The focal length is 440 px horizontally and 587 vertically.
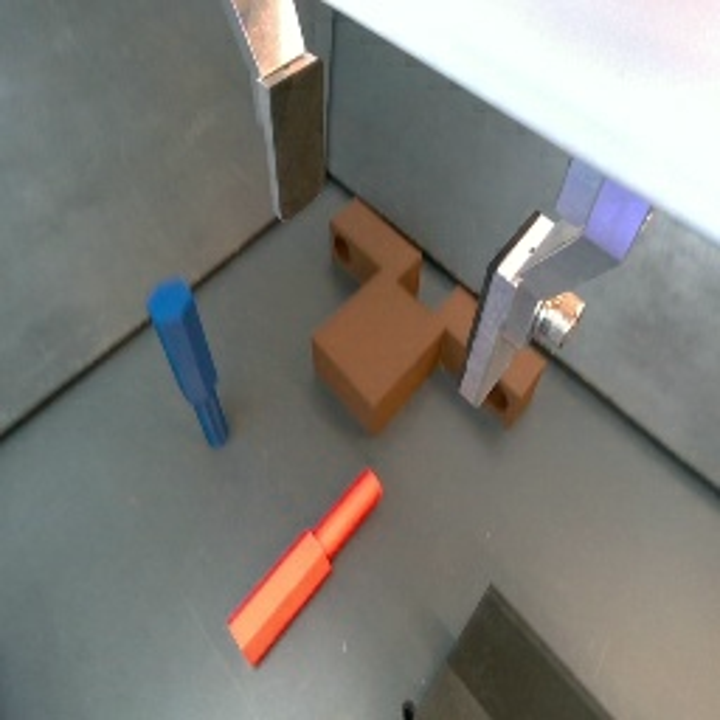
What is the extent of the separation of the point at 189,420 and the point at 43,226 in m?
0.140

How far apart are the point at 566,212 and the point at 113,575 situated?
269 millimetres

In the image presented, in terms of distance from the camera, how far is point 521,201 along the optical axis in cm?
32.9

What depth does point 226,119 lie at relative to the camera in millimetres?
362

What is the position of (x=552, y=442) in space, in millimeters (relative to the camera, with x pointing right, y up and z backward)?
(134, -40, -292)

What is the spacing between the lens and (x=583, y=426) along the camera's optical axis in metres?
0.299

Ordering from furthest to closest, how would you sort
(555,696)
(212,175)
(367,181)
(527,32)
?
(367,181) → (212,175) → (555,696) → (527,32)

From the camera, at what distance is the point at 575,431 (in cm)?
29.6

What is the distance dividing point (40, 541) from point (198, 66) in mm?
280

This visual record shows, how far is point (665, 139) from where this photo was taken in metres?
0.060

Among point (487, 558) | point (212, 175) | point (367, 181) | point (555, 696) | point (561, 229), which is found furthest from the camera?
point (367, 181)

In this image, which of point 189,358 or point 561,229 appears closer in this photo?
point 561,229

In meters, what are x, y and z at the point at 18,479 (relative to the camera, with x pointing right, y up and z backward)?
(-0.215, -0.056, -0.281)

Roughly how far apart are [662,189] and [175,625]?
0.853 ft

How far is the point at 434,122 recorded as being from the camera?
364mm

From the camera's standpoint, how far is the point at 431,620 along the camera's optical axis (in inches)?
9.51

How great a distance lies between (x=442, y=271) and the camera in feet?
1.207

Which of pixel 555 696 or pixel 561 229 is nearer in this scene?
pixel 561 229

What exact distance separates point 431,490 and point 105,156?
0.289m

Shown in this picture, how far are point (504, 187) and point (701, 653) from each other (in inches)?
9.84

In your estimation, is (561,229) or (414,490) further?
(414,490)

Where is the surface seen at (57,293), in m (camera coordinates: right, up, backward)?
(-0.204, 0.036, -0.303)

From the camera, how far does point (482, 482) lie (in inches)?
11.01
